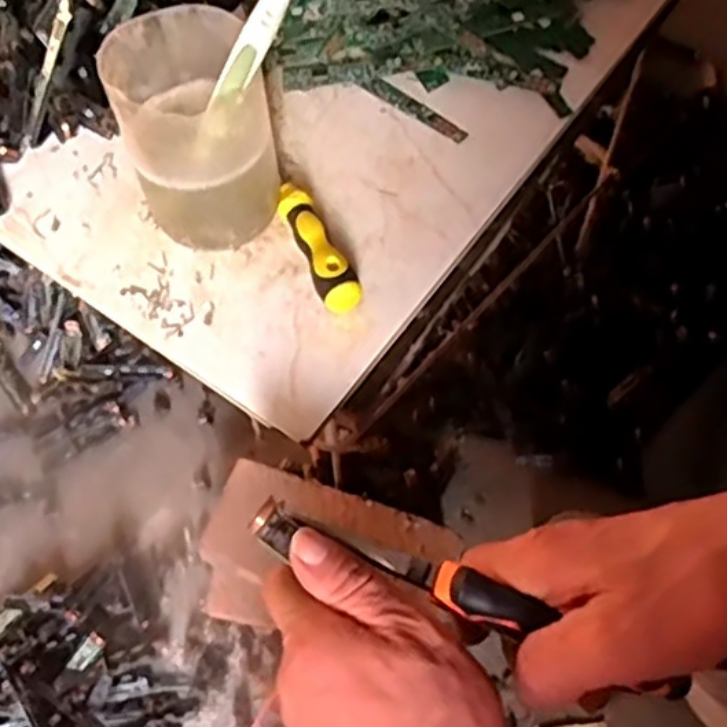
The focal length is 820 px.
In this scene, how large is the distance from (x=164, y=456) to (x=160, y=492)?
39 mm

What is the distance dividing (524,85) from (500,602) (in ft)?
1.05

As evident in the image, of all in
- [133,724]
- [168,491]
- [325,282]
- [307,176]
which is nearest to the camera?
[325,282]

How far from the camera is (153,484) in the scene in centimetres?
85.2

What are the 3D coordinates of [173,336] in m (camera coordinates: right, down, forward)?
(-0.100, -0.015, 0.427)

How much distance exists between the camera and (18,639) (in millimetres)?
757

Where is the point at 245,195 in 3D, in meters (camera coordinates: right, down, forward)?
(-0.064, -0.090, 0.437)

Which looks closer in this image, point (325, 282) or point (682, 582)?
point (682, 582)

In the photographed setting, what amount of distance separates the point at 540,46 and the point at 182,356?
29.2cm

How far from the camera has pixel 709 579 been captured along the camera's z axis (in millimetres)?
266

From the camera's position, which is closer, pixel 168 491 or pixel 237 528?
pixel 237 528

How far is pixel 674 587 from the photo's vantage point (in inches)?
10.55

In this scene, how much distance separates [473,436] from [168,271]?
1.598 feet

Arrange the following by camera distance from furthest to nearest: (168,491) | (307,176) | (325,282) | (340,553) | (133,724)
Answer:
(168,491) > (133,724) > (307,176) > (325,282) > (340,553)

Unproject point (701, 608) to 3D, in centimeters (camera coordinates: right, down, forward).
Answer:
(10.5, 7.6, 26.2)

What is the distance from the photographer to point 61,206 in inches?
18.49

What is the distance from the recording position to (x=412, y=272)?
0.45 metres

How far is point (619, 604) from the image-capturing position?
0.902 feet

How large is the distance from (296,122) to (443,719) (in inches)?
13.80

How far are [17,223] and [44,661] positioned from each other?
1.550 ft

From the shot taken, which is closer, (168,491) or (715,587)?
(715,587)

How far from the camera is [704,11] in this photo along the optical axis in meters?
1.06

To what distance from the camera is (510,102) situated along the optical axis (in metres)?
0.50
